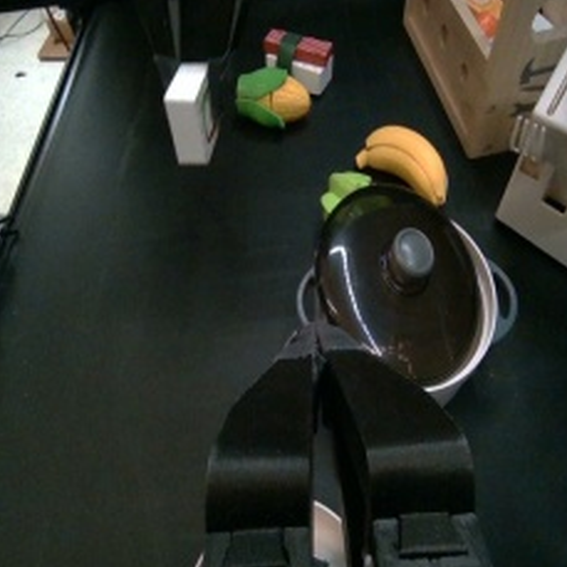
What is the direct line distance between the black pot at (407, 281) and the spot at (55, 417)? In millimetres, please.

About 277 mm apart.

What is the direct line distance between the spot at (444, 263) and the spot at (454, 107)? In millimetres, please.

About 227 mm apart.

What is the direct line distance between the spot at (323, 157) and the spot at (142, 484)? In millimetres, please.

About 296 mm apart.

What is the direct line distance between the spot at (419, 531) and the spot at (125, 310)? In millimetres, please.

About 328 mm apart.

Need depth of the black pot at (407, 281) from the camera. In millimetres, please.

About 246 mm.

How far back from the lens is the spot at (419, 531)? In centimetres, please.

The depth is 7.0 cm.

